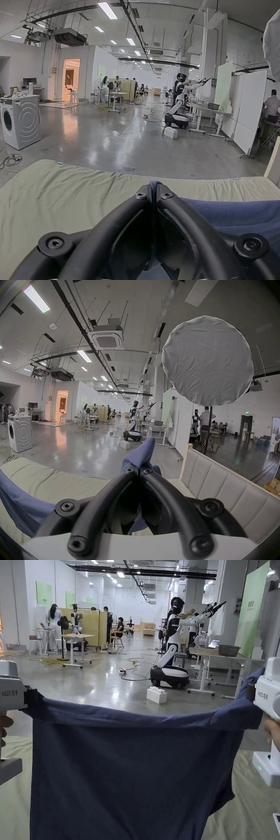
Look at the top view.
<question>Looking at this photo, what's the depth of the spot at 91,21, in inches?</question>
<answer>199.7 inches</answer>
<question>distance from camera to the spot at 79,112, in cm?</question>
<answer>457.7 centimetres</answer>
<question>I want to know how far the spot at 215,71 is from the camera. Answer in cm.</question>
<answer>465.0 centimetres</answer>
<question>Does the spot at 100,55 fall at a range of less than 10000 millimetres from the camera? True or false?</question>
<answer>true</answer>
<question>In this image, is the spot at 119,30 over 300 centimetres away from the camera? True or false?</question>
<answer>true</answer>
